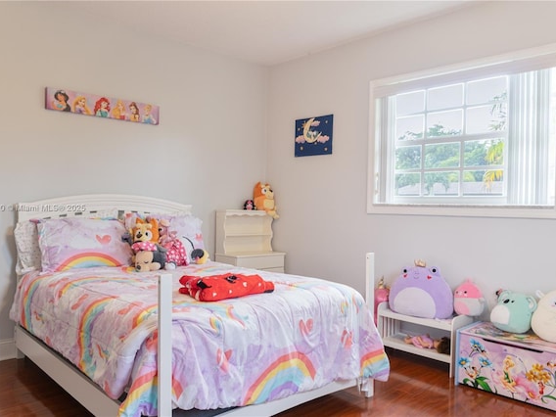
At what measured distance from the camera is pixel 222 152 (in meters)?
4.33

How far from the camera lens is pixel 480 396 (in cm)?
264

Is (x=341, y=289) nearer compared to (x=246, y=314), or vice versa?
(x=246, y=314)

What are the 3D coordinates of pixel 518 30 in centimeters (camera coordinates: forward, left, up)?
(295, -155, 115)

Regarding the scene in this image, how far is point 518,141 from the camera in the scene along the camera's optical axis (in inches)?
119

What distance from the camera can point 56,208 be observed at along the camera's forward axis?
3.24 m

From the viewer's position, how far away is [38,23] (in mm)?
3191

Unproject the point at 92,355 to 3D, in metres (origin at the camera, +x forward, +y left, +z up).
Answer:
(2.02, 0.83, -0.66)

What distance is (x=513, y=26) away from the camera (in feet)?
9.76

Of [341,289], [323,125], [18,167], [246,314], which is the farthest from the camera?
[323,125]

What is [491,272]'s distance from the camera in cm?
307

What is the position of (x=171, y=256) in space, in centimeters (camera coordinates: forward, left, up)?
(322, 76, -35)

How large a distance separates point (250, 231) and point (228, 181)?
0.54 m

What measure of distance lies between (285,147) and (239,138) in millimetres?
464

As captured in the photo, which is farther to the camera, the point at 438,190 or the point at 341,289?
the point at 438,190

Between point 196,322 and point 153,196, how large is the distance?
2.19 meters

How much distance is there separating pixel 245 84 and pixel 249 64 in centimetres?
22

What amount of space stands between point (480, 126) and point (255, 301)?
2112 mm

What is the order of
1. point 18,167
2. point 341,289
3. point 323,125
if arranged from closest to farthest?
point 341,289
point 18,167
point 323,125

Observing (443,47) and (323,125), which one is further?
(323,125)

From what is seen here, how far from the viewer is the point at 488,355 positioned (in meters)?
2.70

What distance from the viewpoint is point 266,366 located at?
204 cm

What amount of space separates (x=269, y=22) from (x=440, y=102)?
4.72 feet
